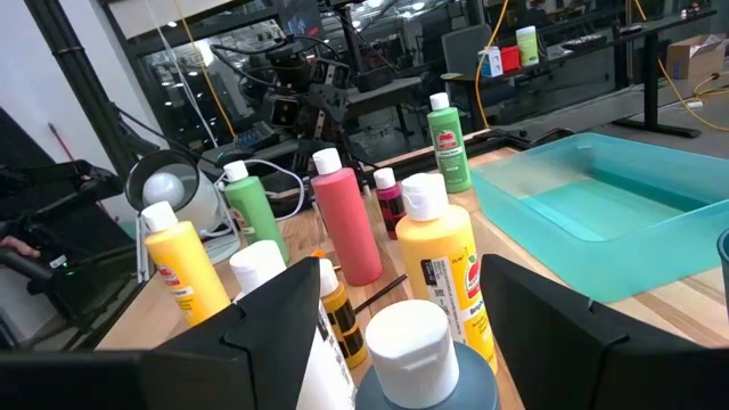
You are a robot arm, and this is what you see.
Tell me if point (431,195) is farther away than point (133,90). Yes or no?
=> no
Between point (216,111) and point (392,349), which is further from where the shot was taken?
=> point (216,111)
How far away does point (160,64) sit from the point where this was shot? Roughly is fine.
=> 3567 mm
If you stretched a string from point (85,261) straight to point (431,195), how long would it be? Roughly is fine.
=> 842 mm
